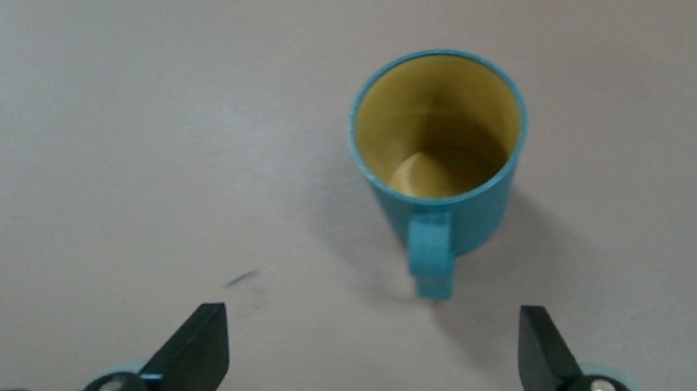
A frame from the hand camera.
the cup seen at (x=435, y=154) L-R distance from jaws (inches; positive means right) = 1.2
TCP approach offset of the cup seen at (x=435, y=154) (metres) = 0.167
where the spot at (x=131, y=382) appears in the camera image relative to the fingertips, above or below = below
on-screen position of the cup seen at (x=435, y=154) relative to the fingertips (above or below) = above
